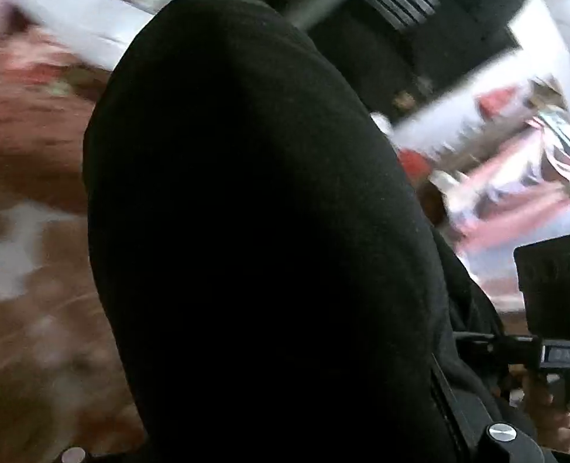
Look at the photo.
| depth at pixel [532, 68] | 2.792 m |
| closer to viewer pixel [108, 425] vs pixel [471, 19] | pixel [108, 425] |
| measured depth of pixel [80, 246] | 0.329 m |
